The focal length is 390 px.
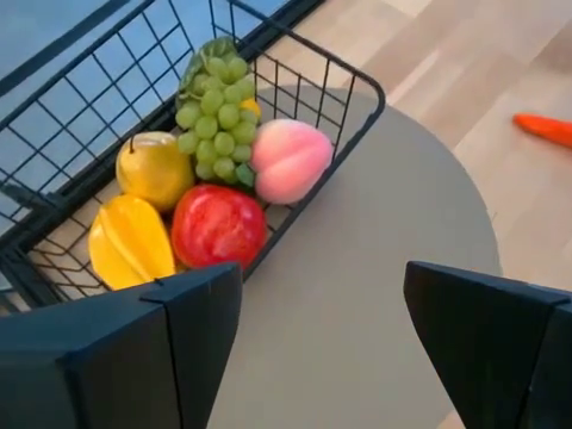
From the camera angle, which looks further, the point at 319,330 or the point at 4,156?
the point at 4,156

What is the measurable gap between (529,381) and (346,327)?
0.289m

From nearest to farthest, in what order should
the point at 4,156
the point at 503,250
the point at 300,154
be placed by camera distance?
the point at 300,154 < the point at 503,250 < the point at 4,156

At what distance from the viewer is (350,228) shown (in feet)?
1.252

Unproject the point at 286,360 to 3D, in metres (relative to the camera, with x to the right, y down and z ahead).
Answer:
(0.000, 0.129, 0.339)

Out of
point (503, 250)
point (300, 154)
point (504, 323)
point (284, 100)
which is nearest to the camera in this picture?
point (504, 323)

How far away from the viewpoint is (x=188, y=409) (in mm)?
75

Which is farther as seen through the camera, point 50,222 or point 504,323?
point 50,222

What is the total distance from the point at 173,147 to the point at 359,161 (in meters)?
0.188

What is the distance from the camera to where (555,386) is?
63mm

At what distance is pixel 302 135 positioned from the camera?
0.339m

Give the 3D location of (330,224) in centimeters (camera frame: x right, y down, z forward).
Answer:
(4.4, 1.0, 38.4)

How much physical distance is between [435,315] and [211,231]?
0.234 metres

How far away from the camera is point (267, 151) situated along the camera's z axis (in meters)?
0.335

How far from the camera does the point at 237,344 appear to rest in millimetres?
345

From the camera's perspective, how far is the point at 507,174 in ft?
1.300

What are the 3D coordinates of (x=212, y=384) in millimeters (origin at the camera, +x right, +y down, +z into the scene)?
(-17, 39, 87)

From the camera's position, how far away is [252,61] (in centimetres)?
46.1

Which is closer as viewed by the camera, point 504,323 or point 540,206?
point 504,323

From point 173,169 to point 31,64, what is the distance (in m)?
1.634

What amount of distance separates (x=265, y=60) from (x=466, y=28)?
0.248 meters

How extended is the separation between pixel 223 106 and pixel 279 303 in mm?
181

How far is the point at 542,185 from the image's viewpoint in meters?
0.391
